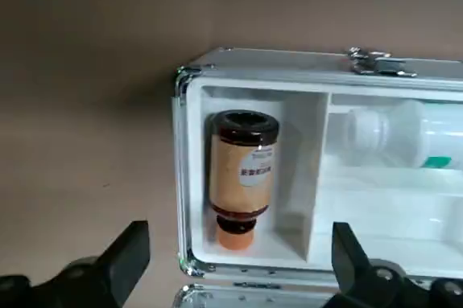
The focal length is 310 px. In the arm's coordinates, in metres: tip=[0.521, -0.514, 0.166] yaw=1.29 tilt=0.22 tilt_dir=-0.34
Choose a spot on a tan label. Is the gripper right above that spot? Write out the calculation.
Tan label: at (242, 170)
Where the gripper would land: (248, 180)
Gap right in the picture ≈ -0.003 m
Gap up in the picture ≈ 0.006 m
Picture right, in the arm's axes = (cos(yaw), sin(yaw)) = (cos(1.29), sin(1.29)) = (0.277, 0.961)
Picture up, in the arm's axes = (-sin(yaw), cos(yaw)) = (-0.961, 0.277)
Move = gap right × picture right + gap up × picture up = -0.003 × (0.277, 0.961) + 0.006 × (-0.961, 0.277) = (-0.007, -0.001) m
Goal = tip + move = (0.521, -0.514) + (-0.007, -0.001) = (0.514, -0.515) m
Length of the move = √((-0.007)² + (-0.001)²) = 0.007 m
Lined up (within 0.02 m)? 0.007 < 0.02, so yes
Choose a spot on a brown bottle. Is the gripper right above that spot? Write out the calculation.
Brown bottle: at (244, 139)
Where the gripper would land: (248, 180)
Gap right in the picture ≈ -0.002 m
Gap up in the picture ≈ 0.028 m
Picture right, in the arm's axes = (cos(yaw), sin(yaw)) = (cos(1.29), sin(1.29)) = (0.277, 0.961)
Picture up, in the arm's axes = (-sin(yaw), cos(yaw)) = (-0.961, 0.277)
Move = gap right × picture right + gap up × picture up = -0.002 × (0.277, 0.961) + 0.028 × (-0.961, 0.277) = (-0.027, 0.006) m
Goal = tip + move = (0.521, -0.514) + (-0.027, 0.006) = (0.494, -0.508) m
Length of the move = √((-0.027)² + 0.006²) = 0.028 m
Lined up (within 0.02 m)? 0.028 ≥ 0.02, so no
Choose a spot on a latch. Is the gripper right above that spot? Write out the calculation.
Latch: at (367, 61)
Where the gripper would land: (248, 180)
Gap right in the picture ≈ 0.073 m
Gap up in the picture ≈ 0.072 m
Picture right, in the arm's axes = (cos(yaw), sin(yaw)) = (cos(1.29), sin(1.29)) = (0.277, 0.961)
Picture up, in the arm's axes = (-sin(yaw), cos(yaw)) = (-0.961, 0.277)
Move = gap right × picture right + gap up × picture up = 0.073 × (0.277, 0.961) + 0.072 × (-0.961, 0.277) = (-0.049, 0.090) m
Goal = tip + move = (0.521, -0.514) + (-0.049, 0.090) = (0.472, -0.424) m
Length of the move = √((-0.049)² + 0.090²) = 0.102 m
Lined up (within 0.02 m)? 0.102 ≥ 0.02, so no
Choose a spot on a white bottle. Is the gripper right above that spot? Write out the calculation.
White bottle: at (412, 133)
Where the gripper would land: (248, 180)
Gap right in the picture ≈ 0.101 m
Gap up in the picture ≈ 0.030 m
Picture right, in the arm's axes = (cos(yaw), sin(yaw)) = (cos(1.29), sin(1.29)) = (0.277, 0.961)
Picture up, in the arm's axes = (-sin(yaw), cos(yaw)) = (-0.961, 0.277)
Move = gap right × picture right + gap up × picture up = 0.101 × (0.277, 0.961) + 0.030 × (-0.961, 0.277) = (-0.001, 0.105) m
Goal = tip + move = (0.521, -0.514) + (-0.001, 0.105) = (0.520, -0.409) m
Length of the move = √((-0.001)² + 0.105²) = 0.105 m
Lined up (within 0.02 m)? 0.105 ≥ 0.02, so no
